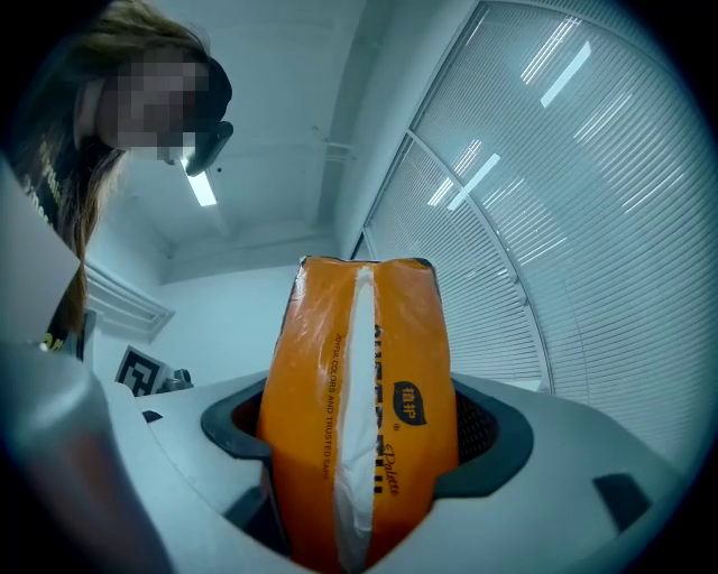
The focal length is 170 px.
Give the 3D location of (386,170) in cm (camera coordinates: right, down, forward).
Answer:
(22.4, -97.3, 126.9)

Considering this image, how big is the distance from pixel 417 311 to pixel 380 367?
0.035 metres

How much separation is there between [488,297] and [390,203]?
3.610 ft

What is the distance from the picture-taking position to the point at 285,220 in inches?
106.26

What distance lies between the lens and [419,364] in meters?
0.070

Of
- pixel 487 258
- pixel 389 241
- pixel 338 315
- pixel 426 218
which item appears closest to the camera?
pixel 338 315

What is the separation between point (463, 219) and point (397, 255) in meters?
0.667

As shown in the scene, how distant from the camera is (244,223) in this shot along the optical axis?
7.884 ft

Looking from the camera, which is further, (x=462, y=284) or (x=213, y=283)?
(x=213, y=283)

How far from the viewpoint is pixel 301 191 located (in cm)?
230.2

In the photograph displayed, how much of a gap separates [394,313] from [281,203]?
2.922 meters

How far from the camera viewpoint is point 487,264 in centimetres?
69.1

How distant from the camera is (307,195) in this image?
2302 mm

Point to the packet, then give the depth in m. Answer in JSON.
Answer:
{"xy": [359, 415], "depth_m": 0.059}

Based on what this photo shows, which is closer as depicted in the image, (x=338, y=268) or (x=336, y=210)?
(x=338, y=268)

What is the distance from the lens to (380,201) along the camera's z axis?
154.3cm

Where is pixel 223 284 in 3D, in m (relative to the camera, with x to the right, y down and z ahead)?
(-1.948, -0.019, 2.045)

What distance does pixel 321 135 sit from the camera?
1.547m
